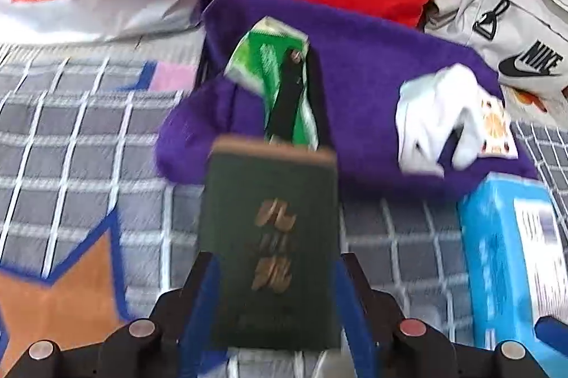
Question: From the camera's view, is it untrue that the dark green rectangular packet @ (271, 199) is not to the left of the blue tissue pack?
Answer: yes

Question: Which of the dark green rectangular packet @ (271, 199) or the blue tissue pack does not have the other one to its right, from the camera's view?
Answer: the blue tissue pack

